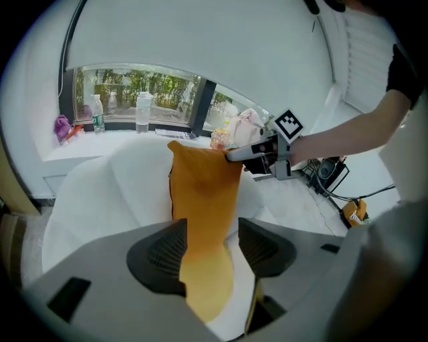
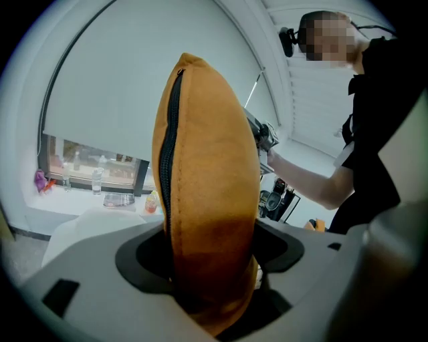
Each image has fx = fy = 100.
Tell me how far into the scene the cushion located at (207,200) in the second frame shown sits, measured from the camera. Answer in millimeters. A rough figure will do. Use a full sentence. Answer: The z-distance from the camera to the cushion located at (207,200) in the second frame shown is 59 millimeters.
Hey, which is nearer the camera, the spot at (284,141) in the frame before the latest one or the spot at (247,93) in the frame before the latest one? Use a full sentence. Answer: For the spot at (284,141) in the frame before the latest one versus the spot at (247,93) in the frame before the latest one, closer to the camera is the spot at (284,141) in the frame before the latest one.
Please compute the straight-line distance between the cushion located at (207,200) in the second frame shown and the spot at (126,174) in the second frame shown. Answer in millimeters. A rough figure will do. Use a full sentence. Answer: A straight line from the cushion located at (207,200) in the second frame shown to the spot at (126,174) in the second frame shown would be 1213 millimeters long.
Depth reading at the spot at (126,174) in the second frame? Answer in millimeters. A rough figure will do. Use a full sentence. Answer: The distance between the lens and the spot at (126,174) in the second frame is 864 millimeters.
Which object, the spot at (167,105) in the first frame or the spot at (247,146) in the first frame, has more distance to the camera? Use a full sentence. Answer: Comparing the spot at (167,105) in the first frame with the spot at (247,146) in the first frame, the object at greater depth is the spot at (167,105) in the first frame.
